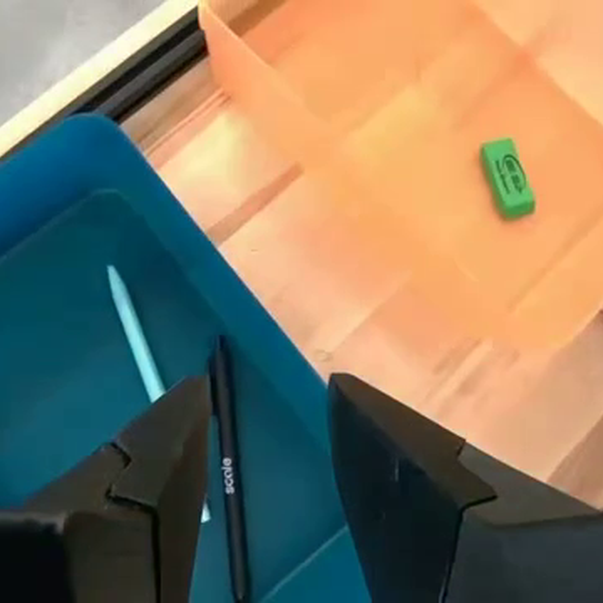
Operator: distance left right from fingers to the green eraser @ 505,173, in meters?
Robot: Approximately 0.157 meters to the right.
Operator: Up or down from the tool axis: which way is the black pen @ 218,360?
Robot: It's down.
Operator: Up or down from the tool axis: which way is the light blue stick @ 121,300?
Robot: Shift down.
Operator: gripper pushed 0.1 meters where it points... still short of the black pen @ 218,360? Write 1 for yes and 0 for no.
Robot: 1
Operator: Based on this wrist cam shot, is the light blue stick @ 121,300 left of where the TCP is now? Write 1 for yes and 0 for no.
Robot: 1
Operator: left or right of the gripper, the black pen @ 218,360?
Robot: I'm going with left.
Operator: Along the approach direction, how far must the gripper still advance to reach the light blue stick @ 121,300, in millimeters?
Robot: I'd say 189 millimeters.
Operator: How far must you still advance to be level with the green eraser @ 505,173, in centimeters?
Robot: The green eraser @ 505,173: 23.9 centimeters.
